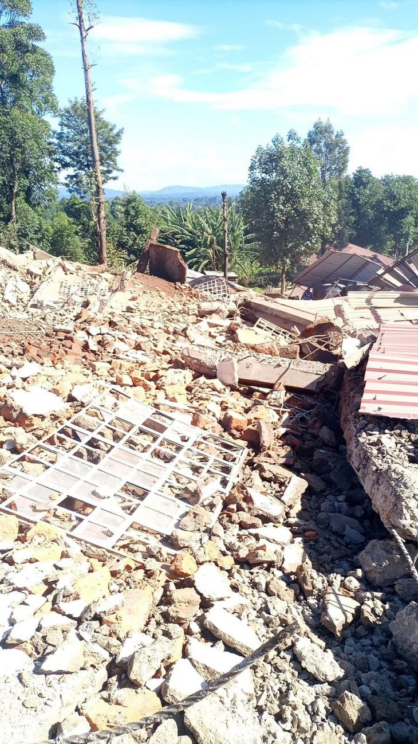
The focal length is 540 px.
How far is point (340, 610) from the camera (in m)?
3.51
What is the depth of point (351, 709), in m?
2.81
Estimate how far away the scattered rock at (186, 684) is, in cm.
292.4
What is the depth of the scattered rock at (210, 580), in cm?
376.0
